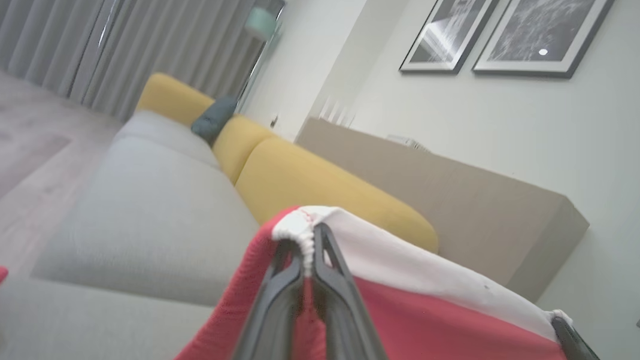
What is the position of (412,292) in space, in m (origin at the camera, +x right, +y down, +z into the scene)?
(0.043, 0.052, 0.133)

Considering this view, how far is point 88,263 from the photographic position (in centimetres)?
48.6

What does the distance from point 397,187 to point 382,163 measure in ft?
0.53

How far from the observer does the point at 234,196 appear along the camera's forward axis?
130.2cm

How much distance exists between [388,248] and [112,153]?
1.26 m

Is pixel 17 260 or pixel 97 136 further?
pixel 97 136

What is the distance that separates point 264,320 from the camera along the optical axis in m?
0.06

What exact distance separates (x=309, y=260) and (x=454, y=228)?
0.94 metres

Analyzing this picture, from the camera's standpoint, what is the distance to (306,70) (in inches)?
92.48

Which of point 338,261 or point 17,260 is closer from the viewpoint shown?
point 338,261

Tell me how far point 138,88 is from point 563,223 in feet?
12.44

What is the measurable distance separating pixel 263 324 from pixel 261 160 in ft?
4.86

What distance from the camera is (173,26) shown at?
322.0 centimetres

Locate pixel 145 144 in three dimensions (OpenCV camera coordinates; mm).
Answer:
(-797, -162, 1304)

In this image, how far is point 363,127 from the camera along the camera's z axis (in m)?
1.97

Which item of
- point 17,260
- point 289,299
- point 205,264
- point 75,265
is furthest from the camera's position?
point 17,260

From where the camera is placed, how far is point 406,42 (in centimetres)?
196.9

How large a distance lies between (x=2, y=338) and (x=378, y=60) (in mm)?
2258

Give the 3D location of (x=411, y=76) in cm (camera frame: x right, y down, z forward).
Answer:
(53.4, -60.7, 179.9)

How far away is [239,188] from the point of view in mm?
1579

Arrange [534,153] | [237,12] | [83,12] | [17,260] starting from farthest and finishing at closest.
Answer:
[237,12], [83,12], [534,153], [17,260]

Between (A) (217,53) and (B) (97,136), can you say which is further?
(A) (217,53)

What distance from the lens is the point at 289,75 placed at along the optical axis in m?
2.62
